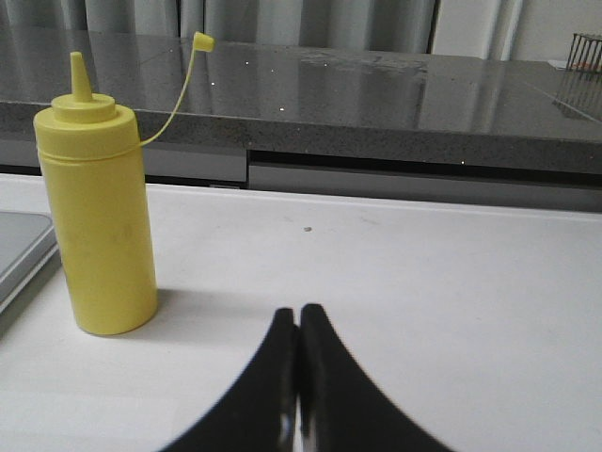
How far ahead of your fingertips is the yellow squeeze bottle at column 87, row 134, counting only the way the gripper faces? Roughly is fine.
About 7 inches.
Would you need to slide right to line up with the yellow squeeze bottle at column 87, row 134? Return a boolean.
False
